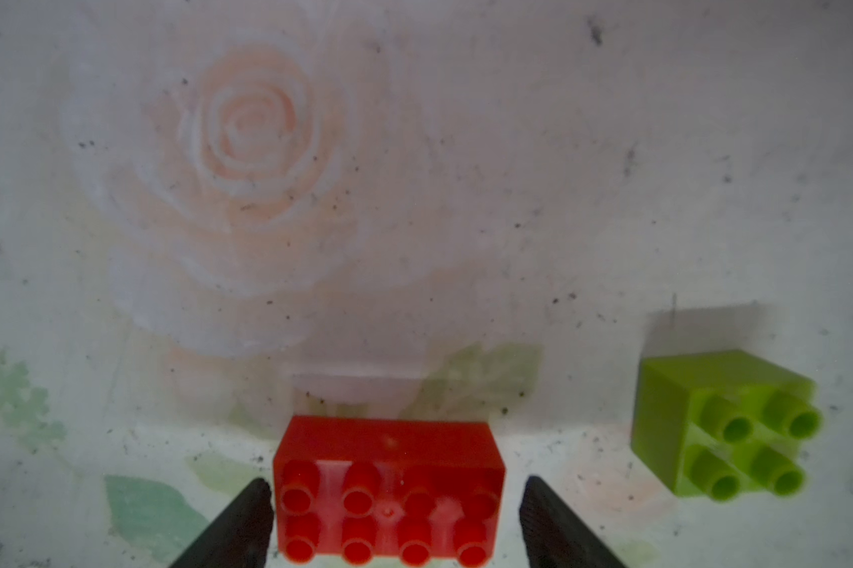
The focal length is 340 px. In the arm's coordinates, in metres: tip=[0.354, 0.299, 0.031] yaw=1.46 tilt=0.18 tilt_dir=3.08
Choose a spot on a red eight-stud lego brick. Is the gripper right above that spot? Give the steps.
Red eight-stud lego brick: pixel (388, 486)
Where the gripper would land: (398, 492)
Error right in the picture ≈ -0.003 m
Error up in the picture ≈ 0.005 m
Picture right, in the arm's axes = (cos(yaw), sin(yaw)) = (cos(1.46), sin(1.46)) = (0.111, 0.994)
Picture up, in the arm's axes = (-sin(yaw), cos(yaw)) = (-0.994, 0.111)
Move = error right * picture right + error up * picture up = -0.003 * (0.111, 0.994) + 0.005 * (-0.994, 0.111) = (-0.005, -0.002) m
Goal = tip + move = (0.354, 0.299) + (-0.005, -0.002) = (0.349, 0.297) m
Length of the move = sqrt((-0.005)^2 + (-0.002)^2) = 0.005 m
Lined up (within 0.02 m)? 0.005 < 0.02, so yes
